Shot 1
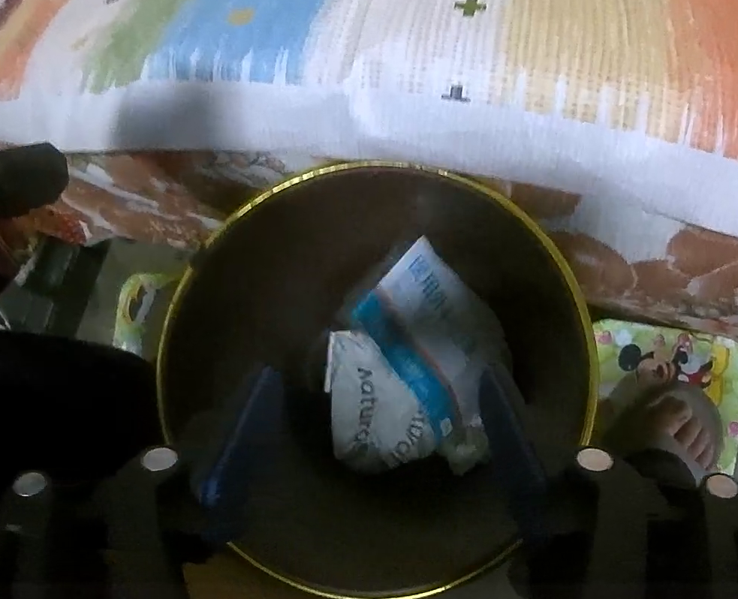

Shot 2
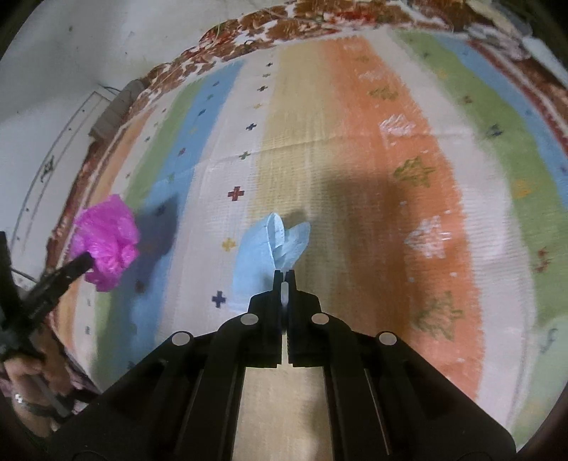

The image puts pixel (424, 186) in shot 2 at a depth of seventeen centimetres.
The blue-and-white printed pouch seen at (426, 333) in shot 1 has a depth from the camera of thirty-three centimetres.
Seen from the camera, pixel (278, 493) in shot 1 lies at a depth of thirty-one centimetres.
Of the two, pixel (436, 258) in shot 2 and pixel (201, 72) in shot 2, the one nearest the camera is pixel (436, 258) in shot 2.
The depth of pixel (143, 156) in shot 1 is thirty centimetres.
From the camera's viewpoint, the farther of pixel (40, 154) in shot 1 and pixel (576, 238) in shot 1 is pixel (576, 238) in shot 1.
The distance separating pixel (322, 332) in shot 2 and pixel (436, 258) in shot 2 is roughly thirteen centimetres.
